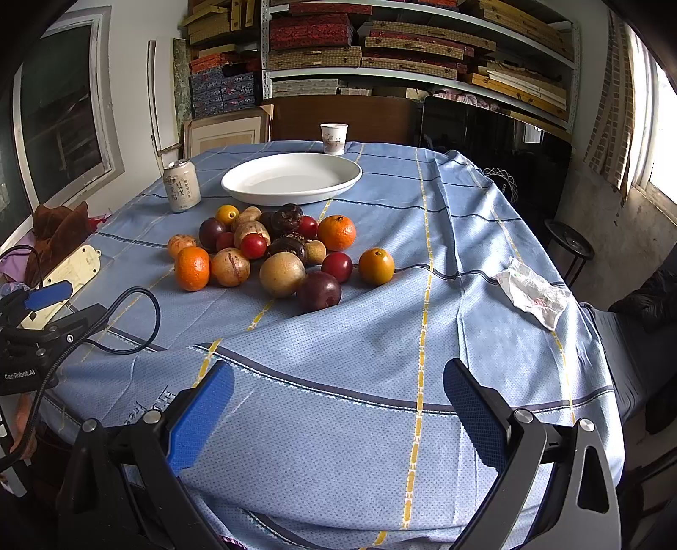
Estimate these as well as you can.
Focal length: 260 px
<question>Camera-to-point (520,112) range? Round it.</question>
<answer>100cm</answer>
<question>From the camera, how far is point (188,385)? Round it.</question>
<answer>16cm</answer>
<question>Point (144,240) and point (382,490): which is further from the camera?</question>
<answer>Point (144,240)</answer>
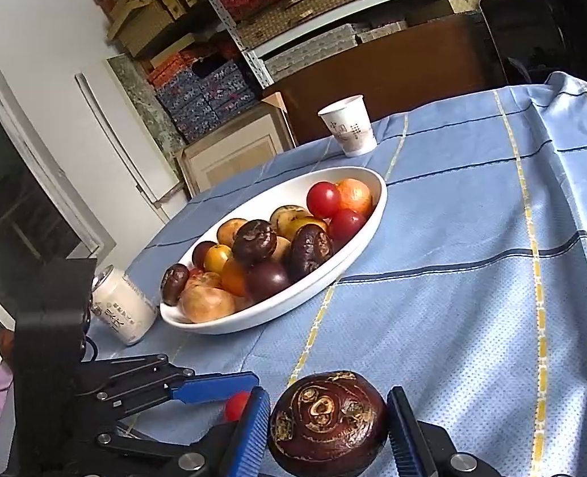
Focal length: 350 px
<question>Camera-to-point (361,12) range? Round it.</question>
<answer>119cm</answer>
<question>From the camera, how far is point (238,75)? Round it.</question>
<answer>151cm</answer>
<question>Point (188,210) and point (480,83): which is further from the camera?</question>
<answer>Point (480,83)</answer>
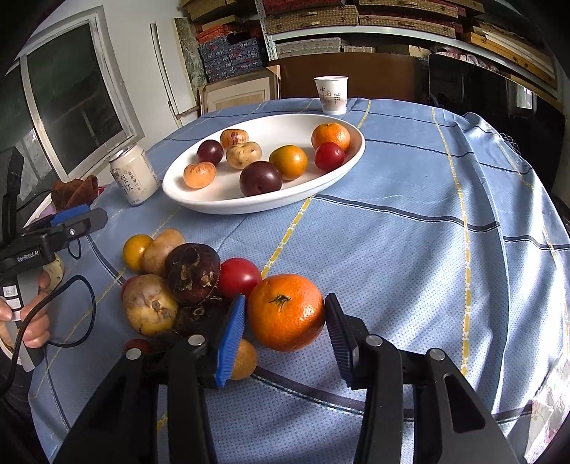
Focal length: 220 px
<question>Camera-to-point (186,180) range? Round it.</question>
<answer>23cm</answer>
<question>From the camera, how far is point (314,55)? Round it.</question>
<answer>90cm</answer>
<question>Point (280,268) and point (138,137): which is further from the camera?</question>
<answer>Point (138,137)</answer>
